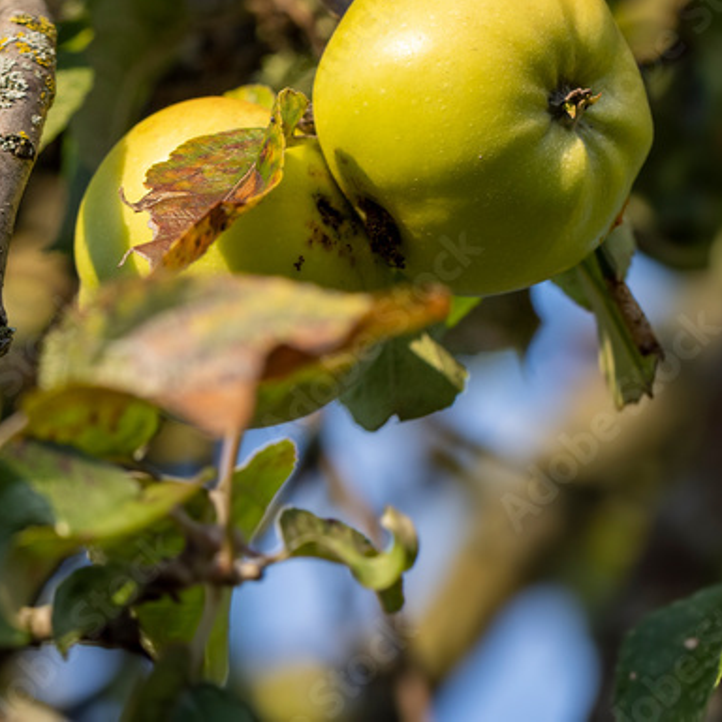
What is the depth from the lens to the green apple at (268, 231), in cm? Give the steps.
Opposite edges: (77, 267), (390, 269)
Real size across the line of sight ≈ 6.4 cm
Apparent size = √((390 − 77)² + (269 − 267)²) = 313 px
Focal length ≈ 9630 px
Distance from the camera = focal length × real size / apparent size = 9630 × 6.4 / 313 = 196.9 cm
